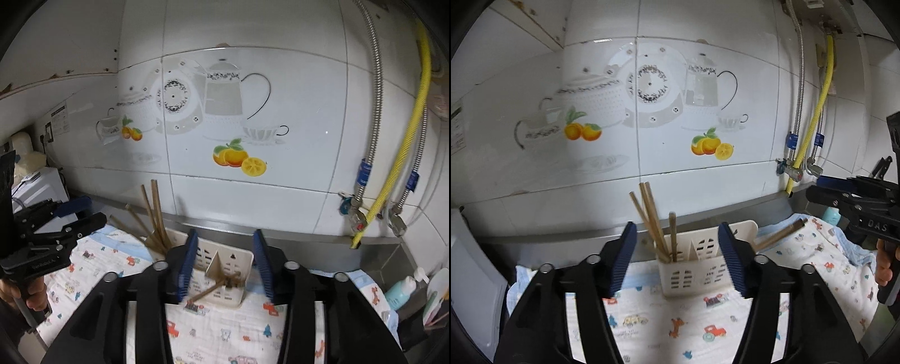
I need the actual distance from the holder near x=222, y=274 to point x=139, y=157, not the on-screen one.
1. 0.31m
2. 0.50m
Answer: 1.
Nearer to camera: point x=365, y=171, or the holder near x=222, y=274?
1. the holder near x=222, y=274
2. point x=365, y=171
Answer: 2.
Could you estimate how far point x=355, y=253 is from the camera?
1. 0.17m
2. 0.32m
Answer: 2.
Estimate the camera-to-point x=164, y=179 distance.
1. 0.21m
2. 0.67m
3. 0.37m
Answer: 3.
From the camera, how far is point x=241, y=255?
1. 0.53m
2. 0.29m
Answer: 2.
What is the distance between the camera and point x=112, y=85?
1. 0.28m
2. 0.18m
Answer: 1.
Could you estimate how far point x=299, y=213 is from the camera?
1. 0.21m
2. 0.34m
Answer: 2.
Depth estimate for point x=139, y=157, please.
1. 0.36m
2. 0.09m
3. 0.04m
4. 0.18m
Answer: 1.
